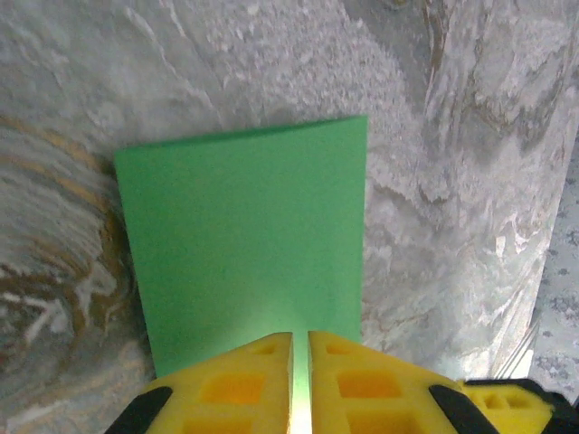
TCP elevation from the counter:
3.1 cm
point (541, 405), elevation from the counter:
7.1 cm
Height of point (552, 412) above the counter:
7.6 cm
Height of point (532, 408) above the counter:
6.9 cm
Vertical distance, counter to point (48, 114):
0.0 cm
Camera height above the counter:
8.6 cm
